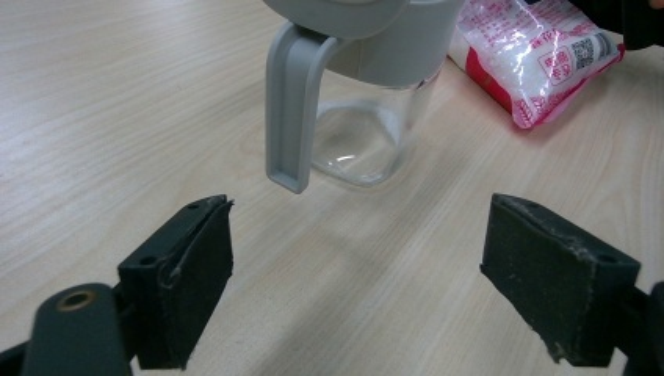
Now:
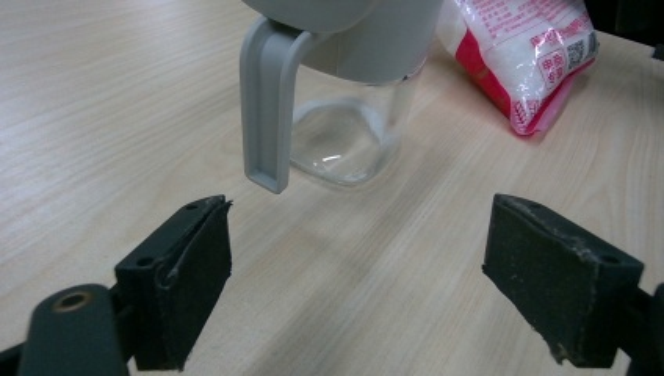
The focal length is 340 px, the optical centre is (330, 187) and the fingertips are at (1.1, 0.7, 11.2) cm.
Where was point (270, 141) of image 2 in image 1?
[292, 143]
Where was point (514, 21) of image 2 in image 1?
[512, 28]
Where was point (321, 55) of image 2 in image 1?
[344, 59]
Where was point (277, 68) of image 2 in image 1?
[304, 72]
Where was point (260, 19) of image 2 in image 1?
[287, 25]
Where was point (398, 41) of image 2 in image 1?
[418, 47]
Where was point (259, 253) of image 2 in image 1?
[279, 251]
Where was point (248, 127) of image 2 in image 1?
[271, 129]
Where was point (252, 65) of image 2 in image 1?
[278, 68]
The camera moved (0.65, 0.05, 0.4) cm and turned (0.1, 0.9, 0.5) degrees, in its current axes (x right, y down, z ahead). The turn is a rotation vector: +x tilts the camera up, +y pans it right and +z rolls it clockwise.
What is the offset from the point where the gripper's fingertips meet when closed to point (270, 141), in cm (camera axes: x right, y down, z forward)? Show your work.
In image 1: (292, 143)
Lens distortion: small
Without the rotation = (292, 143) rotated by (-0.1, -0.9, -0.5) degrees = (286, 144)
Shift in x = 286 - 270 = 16 px
Pixels from centre = 286 - 330 = -44 px
Depth = (focal length * move right - pixels from centre * move ahead) / shift = (340 * 0.65 - (-44) * 0.4) / 16 = (221 - (-17.6)) / 16 = 238.6 / 16 = 14.9 cm
Right of the camera = (x - centre x) * depth / focal length = (270 - 330) * 14.9 / 340 = -2.6 cm
Down from the camera = (y - centre y) * depth / focal length = (141 - 187) * 14.9 / 340 = -2.0 cm
Offset = (right, down, depth) - fingertips = (-2.6, -2.0, 14.9) - (1.1, 0.7, 11.2) = (-3.7, -2.7, 3.7) cm
Between the fingers? no
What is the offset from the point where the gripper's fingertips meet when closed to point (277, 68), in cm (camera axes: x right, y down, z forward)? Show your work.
In image 1: (304, 72)
Lens distortion: small
Without the rotation = (304, 72) rotated by (-0.1, -0.9, -0.5) degrees = (298, 73)
Shift in x = 298 - 277 = 21 px
Pixels from centre = 298 - 330 = -32 px
Depth = (focal length * move right - pixels from centre * move ahead) / shift = (340 * 0.65 - (-32) * 0.4) / 21 = (221 - (-12.8)) / 21 = 233.8 / 21 = 11.1 cm
Right of the camera = (x - centre x) * depth / focal length = (277 - 330) * 11.1 / 340 = -1.7 cm
Down from the camera = (y - centre y) * depth / focal length = (68 - 187) * 11.1 / 340 = -3.9 cm
Offset = (right, down, depth) - fingertips = (-1.7, -3.9, 11.1) - (1.1, 0.7, 11.2) = (-2.8, -4.6, -0.1) cm
Between the fingers? no
